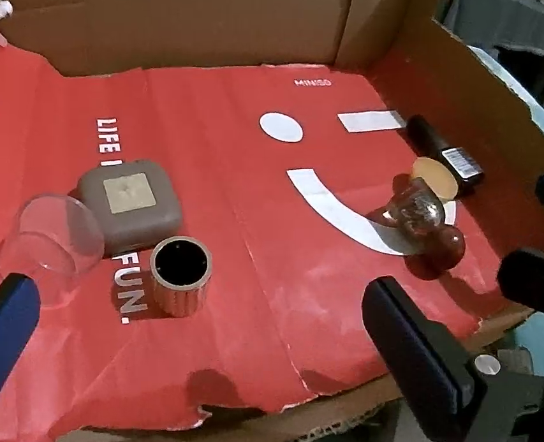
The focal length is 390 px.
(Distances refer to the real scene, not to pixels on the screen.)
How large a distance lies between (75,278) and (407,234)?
18.8 centimetres

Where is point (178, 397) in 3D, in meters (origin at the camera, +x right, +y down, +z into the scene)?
(-0.035, 0.074, 0.148)

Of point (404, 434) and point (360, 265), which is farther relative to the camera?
point (360, 265)

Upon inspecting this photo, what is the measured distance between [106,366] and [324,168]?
0.178 metres

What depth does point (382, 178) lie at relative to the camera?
267 mm

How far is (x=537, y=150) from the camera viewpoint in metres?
0.236

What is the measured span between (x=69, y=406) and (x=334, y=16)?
0.329 m

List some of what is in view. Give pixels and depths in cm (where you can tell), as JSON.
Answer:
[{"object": "clear cup", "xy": [49, 237]}, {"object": "grey-brown square case", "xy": [132, 199], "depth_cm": 18.1}, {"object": "metallic cylinder", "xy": [180, 275]}]

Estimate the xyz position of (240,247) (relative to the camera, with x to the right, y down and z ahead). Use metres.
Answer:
(-0.016, 0.013, 0.202)

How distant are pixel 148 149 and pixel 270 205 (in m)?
0.082

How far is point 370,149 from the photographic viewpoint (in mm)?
286

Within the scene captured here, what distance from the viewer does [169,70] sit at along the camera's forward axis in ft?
0.918

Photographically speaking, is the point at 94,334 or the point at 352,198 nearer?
the point at 94,334

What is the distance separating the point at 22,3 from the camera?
192mm

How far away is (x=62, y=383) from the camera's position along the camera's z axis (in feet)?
0.445

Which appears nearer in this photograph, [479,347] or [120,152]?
[479,347]

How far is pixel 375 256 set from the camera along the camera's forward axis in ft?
0.729

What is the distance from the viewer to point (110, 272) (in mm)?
175
